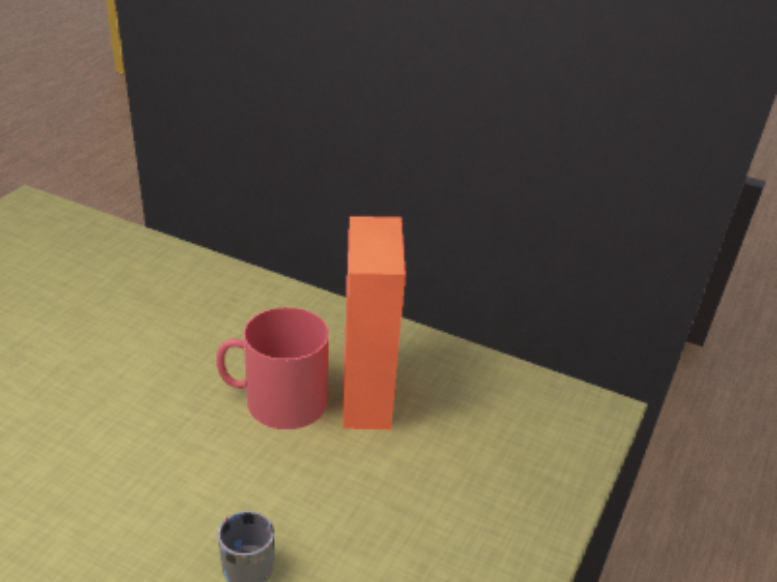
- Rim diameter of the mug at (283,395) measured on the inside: 9.2 centimetres
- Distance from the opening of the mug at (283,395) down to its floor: 10.2 centimetres
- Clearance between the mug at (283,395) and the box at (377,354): 1.9 centimetres
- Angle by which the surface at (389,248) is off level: 0°
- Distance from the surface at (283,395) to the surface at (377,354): 12.0 centimetres
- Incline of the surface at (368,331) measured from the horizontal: 90°
